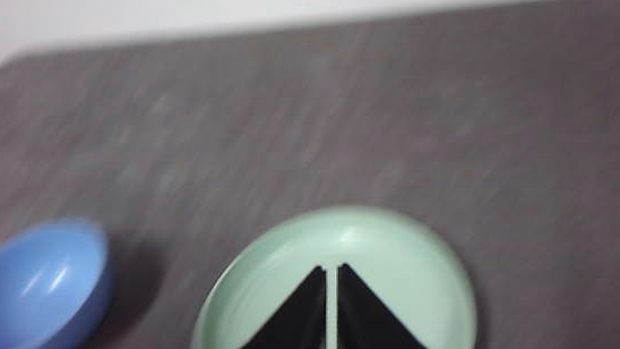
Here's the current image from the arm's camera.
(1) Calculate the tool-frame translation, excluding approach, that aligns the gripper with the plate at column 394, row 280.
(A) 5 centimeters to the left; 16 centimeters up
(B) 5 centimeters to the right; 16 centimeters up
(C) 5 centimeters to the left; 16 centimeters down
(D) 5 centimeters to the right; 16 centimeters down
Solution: (D) 5 centimeters to the right; 16 centimeters down
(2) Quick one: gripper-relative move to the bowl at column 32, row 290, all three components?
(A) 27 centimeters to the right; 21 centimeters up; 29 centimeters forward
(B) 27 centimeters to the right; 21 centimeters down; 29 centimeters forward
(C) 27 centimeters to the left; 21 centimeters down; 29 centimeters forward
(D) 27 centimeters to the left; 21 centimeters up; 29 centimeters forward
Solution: (C) 27 centimeters to the left; 21 centimeters down; 29 centimeters forward
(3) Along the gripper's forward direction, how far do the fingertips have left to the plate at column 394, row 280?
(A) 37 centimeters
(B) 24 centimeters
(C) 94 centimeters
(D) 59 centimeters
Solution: (B) 24 centimeters
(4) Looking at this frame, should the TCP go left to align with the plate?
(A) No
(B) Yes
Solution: (A) No
